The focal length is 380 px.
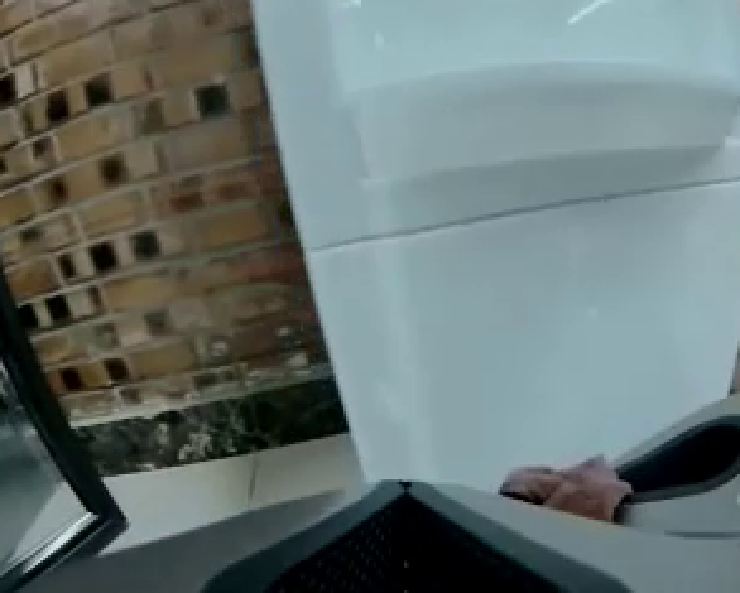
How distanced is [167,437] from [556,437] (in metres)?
0.636

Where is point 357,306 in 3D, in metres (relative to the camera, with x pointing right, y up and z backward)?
(-0.005, -0.004, -0.156)

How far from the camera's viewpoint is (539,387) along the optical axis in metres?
0.183

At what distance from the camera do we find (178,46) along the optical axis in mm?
451

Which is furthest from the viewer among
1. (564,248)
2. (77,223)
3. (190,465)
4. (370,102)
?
(190,465)

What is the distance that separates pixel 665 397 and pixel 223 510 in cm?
57.4

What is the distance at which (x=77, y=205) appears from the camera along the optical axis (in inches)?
19.53

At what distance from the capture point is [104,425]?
0.588 metres

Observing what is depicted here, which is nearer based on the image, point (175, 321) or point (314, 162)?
point (314, 162)

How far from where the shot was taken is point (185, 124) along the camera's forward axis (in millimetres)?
488

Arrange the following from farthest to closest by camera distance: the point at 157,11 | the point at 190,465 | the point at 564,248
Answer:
the point at 190,465, the point at 157,11, the point at 564,248

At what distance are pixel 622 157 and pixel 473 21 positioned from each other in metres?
0.097

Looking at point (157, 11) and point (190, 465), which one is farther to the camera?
point (190, 465)

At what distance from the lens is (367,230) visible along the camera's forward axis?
0.483 ft

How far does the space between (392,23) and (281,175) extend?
403 millimetres

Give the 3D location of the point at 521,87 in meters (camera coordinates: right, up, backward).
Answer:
(0.051, 0.073, -0.115)

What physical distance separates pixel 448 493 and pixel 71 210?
64.7 centimetres

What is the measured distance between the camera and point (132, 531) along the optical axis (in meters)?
0.487

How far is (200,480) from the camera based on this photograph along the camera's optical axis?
583 mm

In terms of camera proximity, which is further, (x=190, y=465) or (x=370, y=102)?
(x=190, y=465)

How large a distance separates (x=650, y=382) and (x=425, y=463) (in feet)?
0.494

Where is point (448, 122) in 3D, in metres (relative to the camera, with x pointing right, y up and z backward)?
(0.028, 0.064, -0.130)

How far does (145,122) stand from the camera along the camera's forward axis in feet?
1.567
